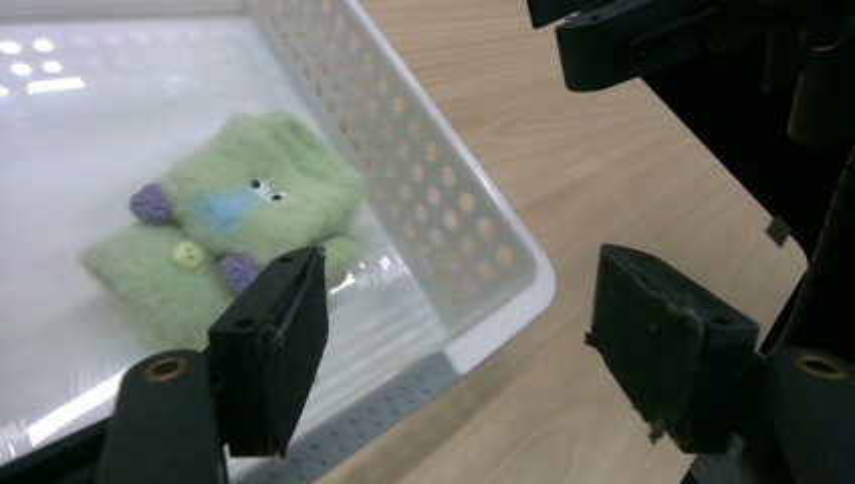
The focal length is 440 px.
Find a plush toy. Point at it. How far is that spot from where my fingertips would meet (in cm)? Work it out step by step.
Where the fingertips would meet: at (464, 271), depth: about 11.4 cm
Plush toy: at (257, 198), depth: about 18.9 cm
Forward = object depth - fingertip depth = 18.9 - 11.4 = 7.5 cm
Right of the fingertips: about -8.3 cm
Down from the fingertips: about -2.6 cm
Straight-line distance = sqrt(forward^2 + right^2 + down^2) = sqrt(7.5^2 + (-8.3)^2 + (-2.6)^2) = 11.5 cm
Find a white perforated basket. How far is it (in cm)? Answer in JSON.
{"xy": [130, 73], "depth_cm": 24.9}
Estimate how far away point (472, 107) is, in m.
0.354
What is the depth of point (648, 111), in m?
0.468
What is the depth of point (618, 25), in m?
0.133
